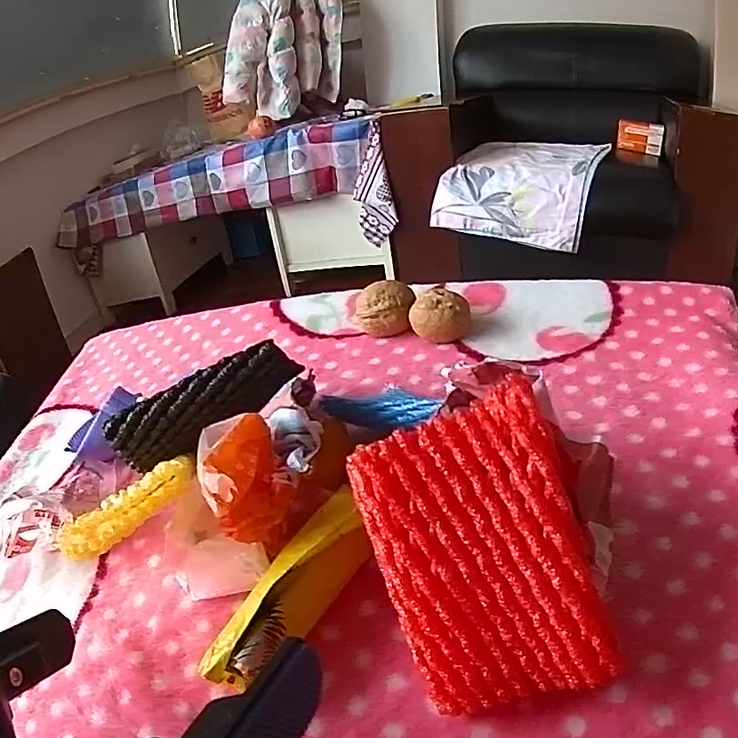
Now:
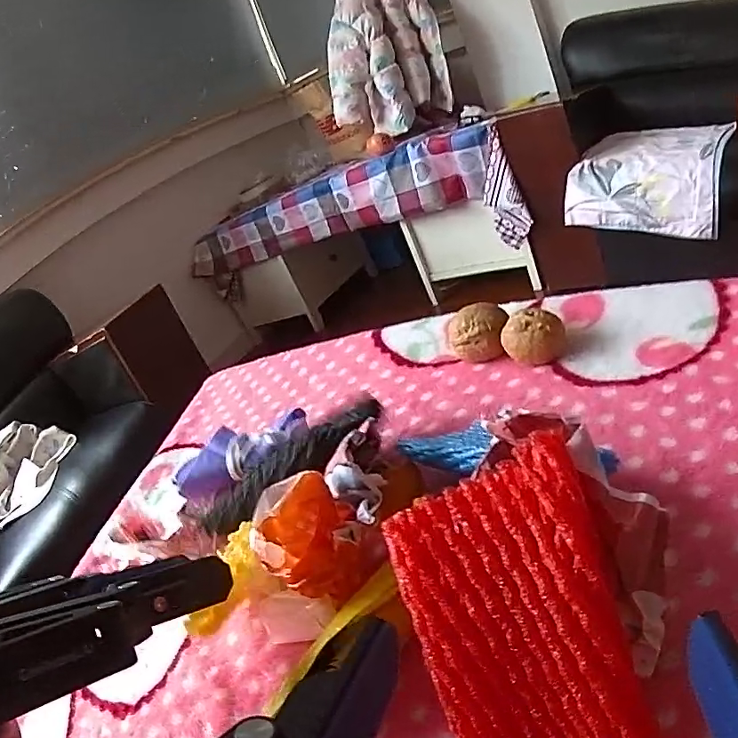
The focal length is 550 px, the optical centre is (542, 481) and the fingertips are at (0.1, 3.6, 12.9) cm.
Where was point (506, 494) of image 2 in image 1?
[479, 429]
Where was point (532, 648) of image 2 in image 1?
[503, 571]
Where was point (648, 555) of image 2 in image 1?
[602, 490]
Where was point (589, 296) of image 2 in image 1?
[489, 285]
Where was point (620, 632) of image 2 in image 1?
[584, 555]
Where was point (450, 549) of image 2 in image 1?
[422, 480]
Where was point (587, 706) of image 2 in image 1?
[560, 621]
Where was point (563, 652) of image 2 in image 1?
[536, 572]
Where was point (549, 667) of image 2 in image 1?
[521, 588]
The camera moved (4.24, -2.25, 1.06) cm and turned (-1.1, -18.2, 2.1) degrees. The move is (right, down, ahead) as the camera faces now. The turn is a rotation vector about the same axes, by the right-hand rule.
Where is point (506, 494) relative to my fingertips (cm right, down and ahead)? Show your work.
In image 1: (479, 429)
Lens distortion: small
With the camera's turn undone = (479, 429) rotated by (1.1, 18.2, -2.1) degrees = (653, 417)
Disparity in x = 653 - 506 = 147 px
Pixels from centre = 653 - 542 = 111 px
Depth = (focal length · move right - pixels from centre · move ahead) / disparity = (550 · 4.24 - 111 · 1.06) / 147 = (2332 - 117.66) / 147 = 2214.34 / 147 = 15.1 cm
Right of the camera = (x - centre x) · depth / focal length = (506 - 542) · 15.1 / 550 = -1.0 cm
Down from the camera = (y - centre y) · depth / focal length = (494 - 481) · 15.1 / 550 = 0.4 cm
From the fingertips = (right, down, depth) - fingertips = (-1.0, 0.4, 15.1) - (0.1, 3.6, 12.9) = (-1.1, -3.2, 2.2) cm
If I closed now, would that point be between the fingertips? no
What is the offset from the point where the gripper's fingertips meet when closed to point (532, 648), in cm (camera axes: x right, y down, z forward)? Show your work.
In image 1: (503, 571)
Lens distortion: small
With the camera's turn undone = (503, 571) rotated by (1.1, 18.2, -2.1) degrees = (684, 561)
Disparity in x = 684 - 532 = 152 px
Pixels from centre = 684 - 542 = 142 px
Depth = (focal length · move right - pixels from centre · move ahead) / disparity = (550 · 4.24 - 142 · 1.06) / 152 = (2332 - 150.52) / 152 = 2181.48 / 152 = 14.4 cm
Right of the camera ≈ -0.3 cm
Down from the camera ≈ 4.5 cm
From the fingertips = (right, down, depth) - fingertips = (-0.3, 4.5, 14.4) - (0.1, 3.6, 12.9) = (-0.4, 0.9, 1.5) cm
If I closed now, would that point be between the fingertips? maybe
